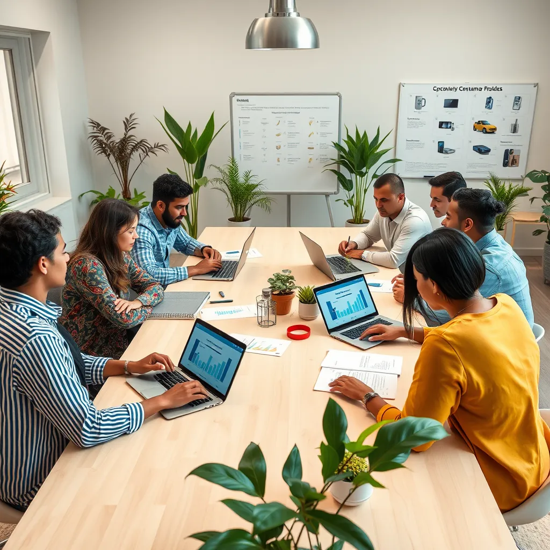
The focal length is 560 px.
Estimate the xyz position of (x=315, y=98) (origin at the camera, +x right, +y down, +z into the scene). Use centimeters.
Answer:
(41, -177, 559)

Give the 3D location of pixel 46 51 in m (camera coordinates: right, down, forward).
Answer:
(-2.01, -1.97, 4.93)

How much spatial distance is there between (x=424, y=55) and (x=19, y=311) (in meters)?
5.02

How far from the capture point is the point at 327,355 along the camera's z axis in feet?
7.32

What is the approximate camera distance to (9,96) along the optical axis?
482 cm

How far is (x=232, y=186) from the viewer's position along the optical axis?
5422 mm

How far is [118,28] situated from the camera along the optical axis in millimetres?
5516

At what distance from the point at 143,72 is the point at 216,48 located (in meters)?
0.78

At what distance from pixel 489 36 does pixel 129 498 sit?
216 inches

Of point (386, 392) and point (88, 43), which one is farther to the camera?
point (88, 43)

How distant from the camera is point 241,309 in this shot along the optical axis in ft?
9.00

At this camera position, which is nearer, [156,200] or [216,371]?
[216,371]

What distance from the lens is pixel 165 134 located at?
19.1 ft

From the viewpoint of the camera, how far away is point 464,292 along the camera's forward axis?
168 centimetres

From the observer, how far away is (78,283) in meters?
2.46

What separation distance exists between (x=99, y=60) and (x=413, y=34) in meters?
3.12

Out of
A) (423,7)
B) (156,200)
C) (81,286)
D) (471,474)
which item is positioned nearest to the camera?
(471,474)

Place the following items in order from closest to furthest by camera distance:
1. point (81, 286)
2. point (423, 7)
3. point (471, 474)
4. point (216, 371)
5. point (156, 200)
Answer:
point (471, 474), point (216, 371), point (81, 286), point (156, 200), point (423, 7)

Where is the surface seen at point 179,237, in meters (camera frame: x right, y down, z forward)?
(-0.62, -0.24, 3.63)

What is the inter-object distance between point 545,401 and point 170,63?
4.52 m

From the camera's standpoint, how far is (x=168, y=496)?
4.86ft

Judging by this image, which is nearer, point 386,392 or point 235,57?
point 386,392

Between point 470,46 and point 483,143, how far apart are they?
3.11 feet
